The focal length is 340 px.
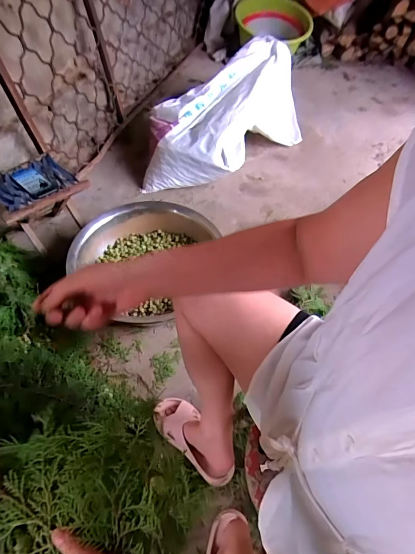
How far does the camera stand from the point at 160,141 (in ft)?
4.253

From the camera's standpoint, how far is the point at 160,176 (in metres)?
1.304

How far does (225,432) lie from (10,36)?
1.229 m

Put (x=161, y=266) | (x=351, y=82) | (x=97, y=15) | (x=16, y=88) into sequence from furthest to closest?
(x=351, y=82) > (x=97, y=15) > (x=16, y=88) > (x=161, y=266)

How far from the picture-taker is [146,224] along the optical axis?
1.125 m

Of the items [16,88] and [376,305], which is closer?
[376,305]

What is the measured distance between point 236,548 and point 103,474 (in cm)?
45.0

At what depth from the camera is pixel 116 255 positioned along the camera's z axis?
1088 mm

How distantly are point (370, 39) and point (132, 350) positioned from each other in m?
2.274

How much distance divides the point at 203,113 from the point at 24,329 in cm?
101.2

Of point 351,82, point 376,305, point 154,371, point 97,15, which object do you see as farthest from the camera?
point 351,82

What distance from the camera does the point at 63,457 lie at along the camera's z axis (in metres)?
0.317

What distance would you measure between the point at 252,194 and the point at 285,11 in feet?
4.964

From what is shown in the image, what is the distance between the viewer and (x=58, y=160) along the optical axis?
1338mm

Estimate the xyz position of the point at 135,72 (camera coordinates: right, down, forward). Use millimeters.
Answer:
(-349, -996, 1655)

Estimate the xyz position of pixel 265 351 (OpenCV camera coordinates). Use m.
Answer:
(0.101, 0.130, 0.593)

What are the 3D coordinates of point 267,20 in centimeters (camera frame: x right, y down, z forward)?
(36.9, -157.0, 208.1)

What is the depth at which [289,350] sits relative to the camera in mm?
527

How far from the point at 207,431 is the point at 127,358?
349 mm

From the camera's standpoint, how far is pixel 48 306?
0.380 meters

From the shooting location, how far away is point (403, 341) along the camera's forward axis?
0.246 metres

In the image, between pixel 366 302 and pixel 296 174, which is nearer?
pixel 366 302

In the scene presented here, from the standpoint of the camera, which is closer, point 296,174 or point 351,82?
point 296,174
